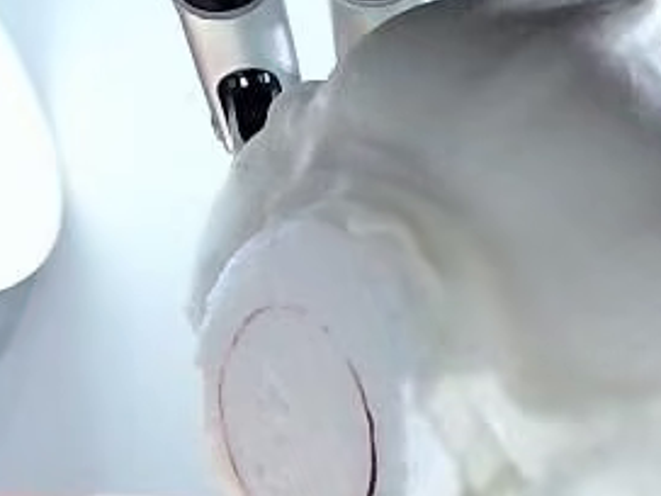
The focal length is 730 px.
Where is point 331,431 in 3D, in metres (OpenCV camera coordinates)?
(0.000, 0.023, 0.091)

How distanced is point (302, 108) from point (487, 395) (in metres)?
0.051

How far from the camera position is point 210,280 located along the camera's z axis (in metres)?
0.125

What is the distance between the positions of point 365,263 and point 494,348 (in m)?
0.018

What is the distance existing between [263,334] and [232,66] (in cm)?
7.1

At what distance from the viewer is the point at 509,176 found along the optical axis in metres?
0.085

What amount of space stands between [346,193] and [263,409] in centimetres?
3.1

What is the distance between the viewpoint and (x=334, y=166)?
3.86 inches

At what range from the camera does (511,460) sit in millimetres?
77

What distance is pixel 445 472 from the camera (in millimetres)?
80

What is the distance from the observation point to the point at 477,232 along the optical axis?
0.085 metres

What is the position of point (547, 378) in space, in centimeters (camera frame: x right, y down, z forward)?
(2.3, 1.4, 7.6)

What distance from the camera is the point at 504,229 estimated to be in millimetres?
84

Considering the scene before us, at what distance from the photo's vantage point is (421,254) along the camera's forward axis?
8.4 centimetres

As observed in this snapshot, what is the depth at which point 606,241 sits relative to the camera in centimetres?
7.9

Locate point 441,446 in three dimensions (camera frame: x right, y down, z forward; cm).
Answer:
(1.2, 2.2, 8.0)

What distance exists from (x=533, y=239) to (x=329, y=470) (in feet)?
0.127
